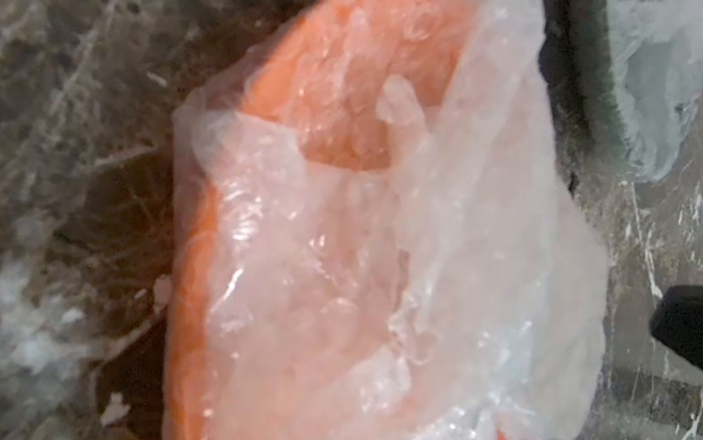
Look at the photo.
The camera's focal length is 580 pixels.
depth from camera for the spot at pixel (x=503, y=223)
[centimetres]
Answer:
14 cm.
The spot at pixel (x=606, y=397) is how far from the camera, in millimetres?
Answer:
346 mm.
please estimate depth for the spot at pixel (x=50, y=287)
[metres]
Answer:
0.09 m.
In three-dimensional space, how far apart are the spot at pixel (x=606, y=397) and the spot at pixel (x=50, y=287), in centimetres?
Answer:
32 cm.
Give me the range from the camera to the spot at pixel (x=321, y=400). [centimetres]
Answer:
11 cm.
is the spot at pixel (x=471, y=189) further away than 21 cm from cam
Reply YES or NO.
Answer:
NO.
